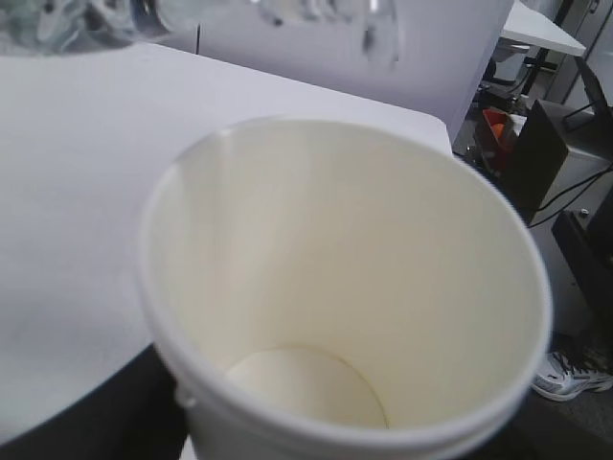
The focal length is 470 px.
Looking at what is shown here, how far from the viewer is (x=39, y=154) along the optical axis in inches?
15.32

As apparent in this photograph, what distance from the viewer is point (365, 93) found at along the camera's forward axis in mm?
733

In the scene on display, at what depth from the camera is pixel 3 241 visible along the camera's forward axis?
30.3cm

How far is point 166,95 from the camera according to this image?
53.7 centimetres

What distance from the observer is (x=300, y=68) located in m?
0.72

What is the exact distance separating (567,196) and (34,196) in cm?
108.9

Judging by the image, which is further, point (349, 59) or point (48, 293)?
point (349, 59)

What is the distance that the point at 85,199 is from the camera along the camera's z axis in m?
0.35

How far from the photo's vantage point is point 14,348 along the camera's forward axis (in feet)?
0.80

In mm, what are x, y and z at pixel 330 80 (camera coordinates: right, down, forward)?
(38, -205, 728)

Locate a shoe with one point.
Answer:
[575, 368]

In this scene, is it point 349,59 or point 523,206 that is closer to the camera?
point 349,59

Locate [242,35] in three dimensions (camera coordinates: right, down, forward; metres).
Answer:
(-0.096, -0.267, 0.711)

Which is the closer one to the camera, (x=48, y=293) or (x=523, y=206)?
(x=48, y=293)

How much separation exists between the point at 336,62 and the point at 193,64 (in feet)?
0.70

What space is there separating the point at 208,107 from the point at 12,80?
0.20 m

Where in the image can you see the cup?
[383,269]

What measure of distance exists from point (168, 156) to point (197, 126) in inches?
2.84

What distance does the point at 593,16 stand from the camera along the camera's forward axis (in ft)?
6.30
